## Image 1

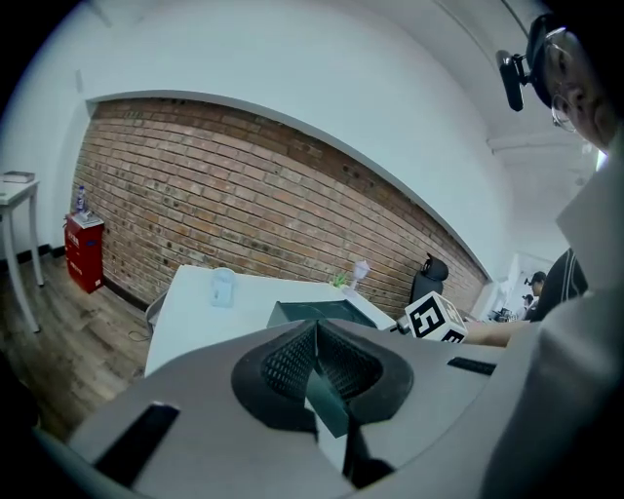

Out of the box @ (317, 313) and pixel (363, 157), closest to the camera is the box @ (317, 313).
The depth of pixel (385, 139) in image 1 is 63.1 cm.
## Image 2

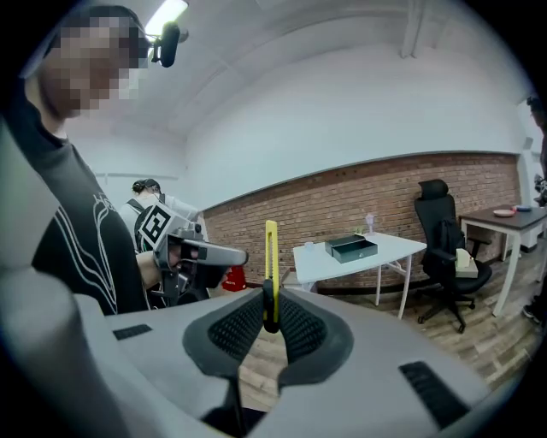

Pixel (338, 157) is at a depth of 106.8 cm.
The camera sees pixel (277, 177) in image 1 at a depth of 69.4 cm.
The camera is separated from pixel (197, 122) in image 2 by 178.7 cm.
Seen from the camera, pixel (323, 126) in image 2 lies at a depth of 107.6 cm.
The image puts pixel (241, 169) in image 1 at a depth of 64.3 cm.
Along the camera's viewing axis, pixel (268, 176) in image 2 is 139.4 cm out.
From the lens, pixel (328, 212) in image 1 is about 79.4 cm away.
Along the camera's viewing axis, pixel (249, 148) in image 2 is 145.4 cm out.
